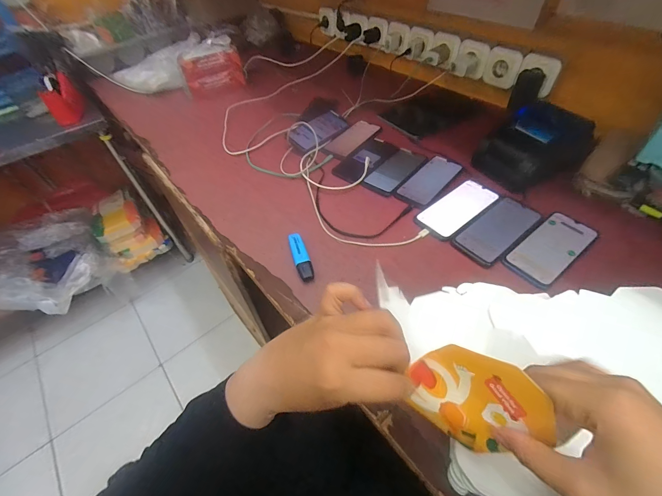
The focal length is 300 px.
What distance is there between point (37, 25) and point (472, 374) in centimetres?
140.5

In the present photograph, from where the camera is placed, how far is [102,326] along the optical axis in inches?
50.88

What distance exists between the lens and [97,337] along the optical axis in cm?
126.0

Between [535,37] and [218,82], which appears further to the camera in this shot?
[218,82]

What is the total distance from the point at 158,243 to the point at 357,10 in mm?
1208

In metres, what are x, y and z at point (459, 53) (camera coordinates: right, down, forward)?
(0.326, -0.490, 0.769)

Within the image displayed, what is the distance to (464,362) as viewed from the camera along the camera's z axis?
240 mm

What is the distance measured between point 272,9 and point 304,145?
30.49 inches

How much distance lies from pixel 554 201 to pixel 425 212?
0.245 m

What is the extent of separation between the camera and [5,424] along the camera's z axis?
1.147 meters

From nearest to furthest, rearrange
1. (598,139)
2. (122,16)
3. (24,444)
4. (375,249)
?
(375,249) < (598,139) < (122,16) < (24,444)

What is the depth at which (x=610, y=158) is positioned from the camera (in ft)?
1.898

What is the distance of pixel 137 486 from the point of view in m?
0.296

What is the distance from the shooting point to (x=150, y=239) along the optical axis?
134.0cm

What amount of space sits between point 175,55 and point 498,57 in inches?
36.00

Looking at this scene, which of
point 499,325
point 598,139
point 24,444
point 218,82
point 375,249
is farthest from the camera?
point 24,444

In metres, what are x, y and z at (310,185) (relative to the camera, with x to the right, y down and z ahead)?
(-0.043, -0.135, 0.655)

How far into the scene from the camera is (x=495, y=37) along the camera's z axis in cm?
71.8

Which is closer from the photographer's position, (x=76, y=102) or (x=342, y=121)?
(x=342, y=121)

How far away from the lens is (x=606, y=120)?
2.243 ft

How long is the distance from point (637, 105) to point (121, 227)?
1611 mm

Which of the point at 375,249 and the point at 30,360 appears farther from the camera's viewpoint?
the point at 30,360

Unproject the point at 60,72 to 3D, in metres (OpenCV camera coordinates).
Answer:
(-0.847, -0.549, 0.954)
